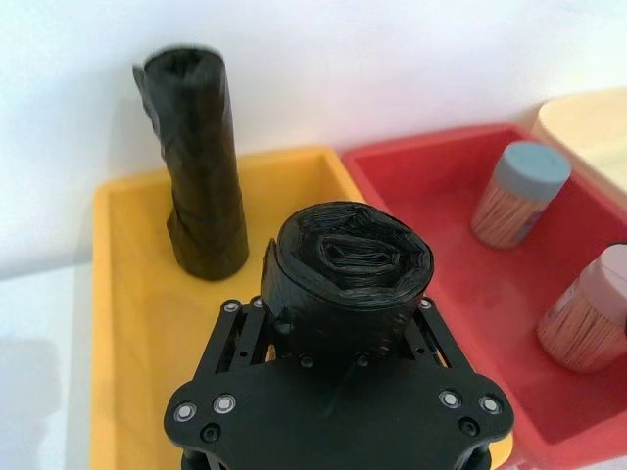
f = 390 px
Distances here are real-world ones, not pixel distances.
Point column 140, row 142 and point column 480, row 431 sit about 0.27 meters from each other.
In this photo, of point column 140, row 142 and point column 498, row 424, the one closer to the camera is point column 498, row 424.
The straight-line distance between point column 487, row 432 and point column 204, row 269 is 0.25 meters.
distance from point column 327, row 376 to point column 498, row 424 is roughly 0.05 meters
